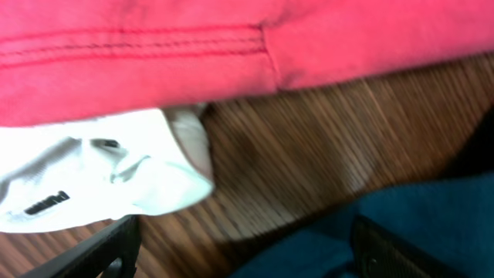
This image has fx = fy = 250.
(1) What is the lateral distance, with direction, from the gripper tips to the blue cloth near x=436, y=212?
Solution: right 69 millimetres
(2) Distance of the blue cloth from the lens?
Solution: 89 millimetres
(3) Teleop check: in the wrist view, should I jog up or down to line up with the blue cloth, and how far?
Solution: up 9 millimetres
